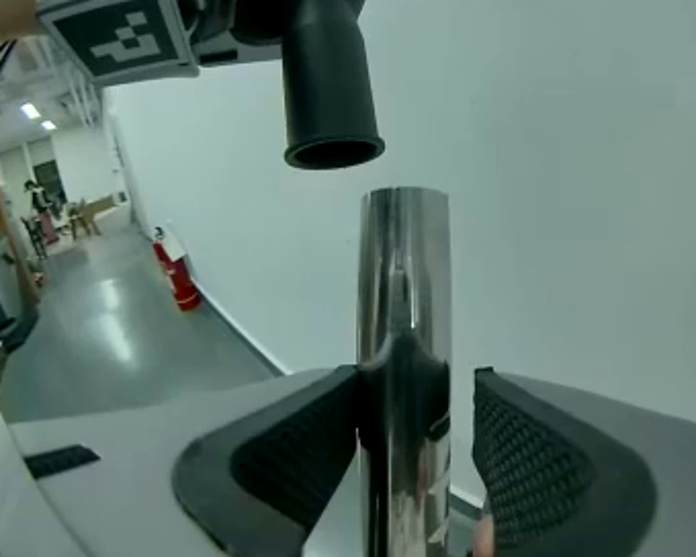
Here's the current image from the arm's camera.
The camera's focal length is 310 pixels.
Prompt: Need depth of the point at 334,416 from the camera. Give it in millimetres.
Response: about 105 millimetres

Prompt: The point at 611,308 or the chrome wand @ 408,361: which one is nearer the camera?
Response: the chrome wand @ 408,361

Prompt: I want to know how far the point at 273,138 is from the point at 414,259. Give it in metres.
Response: about 0.45 metres

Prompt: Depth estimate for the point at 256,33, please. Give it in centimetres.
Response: about 13 centimetres

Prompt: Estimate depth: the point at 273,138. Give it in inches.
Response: about 19 inches

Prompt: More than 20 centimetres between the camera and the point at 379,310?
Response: no

